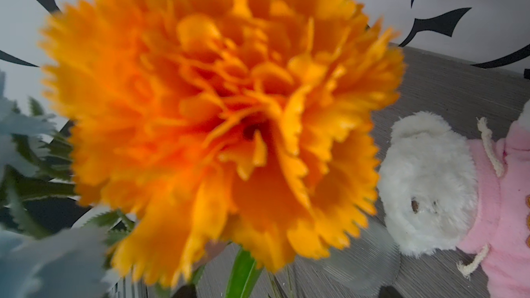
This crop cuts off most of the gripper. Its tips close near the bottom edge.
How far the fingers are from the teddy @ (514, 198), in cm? 21.2
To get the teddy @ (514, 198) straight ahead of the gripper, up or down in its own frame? down
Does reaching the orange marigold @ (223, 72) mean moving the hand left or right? left
